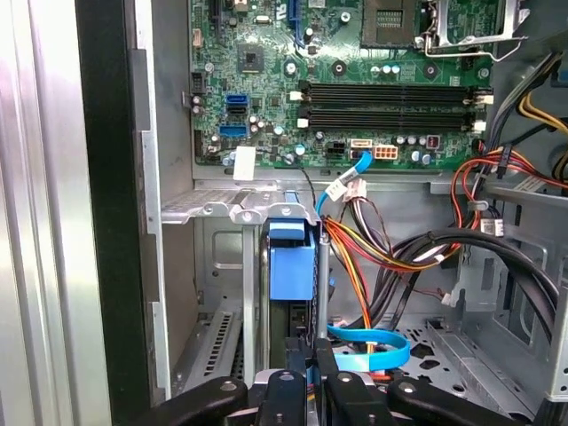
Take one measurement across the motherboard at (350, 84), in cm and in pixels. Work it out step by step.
Real size ≈ 24.4 cm
Edge pixels: (191, 84), (488, 84)
Size in the image = 488 − 191 = 297 px
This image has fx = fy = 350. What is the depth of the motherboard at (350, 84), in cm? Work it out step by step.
Depth = focal length × real size / size in the image = 350 × 24.4 / 297 = 28.8 cm
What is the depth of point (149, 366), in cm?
16.1
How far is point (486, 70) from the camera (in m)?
0.284
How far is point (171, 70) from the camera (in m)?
0.245
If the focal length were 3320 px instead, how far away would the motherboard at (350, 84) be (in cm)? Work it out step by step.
Depth = focal length × real size / size in the image = 3320 × 24.4 / 297 = 272.8 cm
